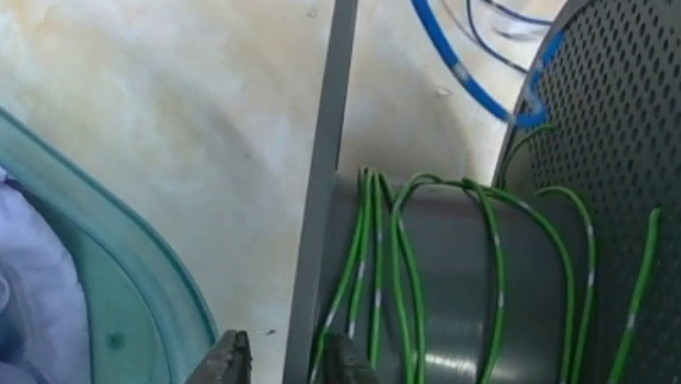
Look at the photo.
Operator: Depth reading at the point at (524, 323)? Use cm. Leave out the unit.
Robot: 17.6
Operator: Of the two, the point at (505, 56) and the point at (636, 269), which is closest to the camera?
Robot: point at (636, 269)
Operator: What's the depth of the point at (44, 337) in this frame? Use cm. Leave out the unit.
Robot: 28.9
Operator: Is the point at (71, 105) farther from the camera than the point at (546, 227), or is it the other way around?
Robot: point at (71, 105)
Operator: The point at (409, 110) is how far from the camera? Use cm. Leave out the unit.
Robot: 30.4
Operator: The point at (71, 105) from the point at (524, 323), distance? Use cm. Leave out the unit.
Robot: 21.2
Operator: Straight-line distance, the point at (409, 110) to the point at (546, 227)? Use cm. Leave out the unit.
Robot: 12.4
